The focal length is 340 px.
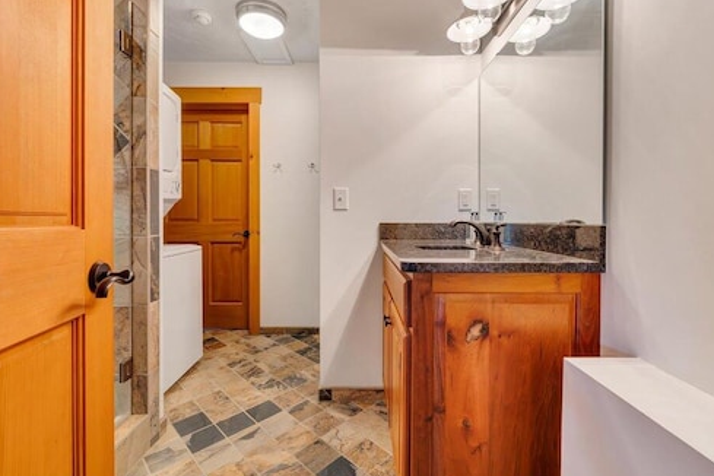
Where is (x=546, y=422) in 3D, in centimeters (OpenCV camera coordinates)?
(56, 54, 101)

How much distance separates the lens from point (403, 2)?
71.8 inches

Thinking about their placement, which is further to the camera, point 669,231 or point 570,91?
point 570,91

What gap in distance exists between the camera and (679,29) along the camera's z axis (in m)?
0.72

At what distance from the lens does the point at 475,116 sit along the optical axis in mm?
1823

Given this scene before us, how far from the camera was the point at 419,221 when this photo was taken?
1878mm

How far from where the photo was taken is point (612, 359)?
0.87 metres

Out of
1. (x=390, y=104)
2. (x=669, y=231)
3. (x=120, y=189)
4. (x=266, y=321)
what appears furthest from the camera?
(x=266, y=321)

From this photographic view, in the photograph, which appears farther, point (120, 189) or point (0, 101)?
point (120, 189)

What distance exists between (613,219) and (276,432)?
1.62 meters

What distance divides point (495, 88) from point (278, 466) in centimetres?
195

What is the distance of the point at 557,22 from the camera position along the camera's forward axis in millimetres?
1175

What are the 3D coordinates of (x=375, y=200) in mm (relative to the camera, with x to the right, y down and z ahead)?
(106, -212, 1868)

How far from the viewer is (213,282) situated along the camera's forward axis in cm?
307

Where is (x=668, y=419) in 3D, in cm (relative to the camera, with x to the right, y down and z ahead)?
(55, 32, 61)

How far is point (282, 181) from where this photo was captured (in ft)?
9.69

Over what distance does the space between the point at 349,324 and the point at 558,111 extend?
141cm

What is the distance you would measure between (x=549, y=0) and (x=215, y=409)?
2374 millimetres

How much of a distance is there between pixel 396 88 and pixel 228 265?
213cm

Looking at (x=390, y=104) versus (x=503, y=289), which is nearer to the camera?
(x=503, y=289)

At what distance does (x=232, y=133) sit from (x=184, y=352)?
1.86 meters

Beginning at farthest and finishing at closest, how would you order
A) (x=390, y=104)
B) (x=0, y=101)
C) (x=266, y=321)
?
1. (x=266, y=321)
2. (x=390, y=104)
3. (x=0, y=101)

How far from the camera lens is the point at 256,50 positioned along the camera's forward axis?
2.59 m
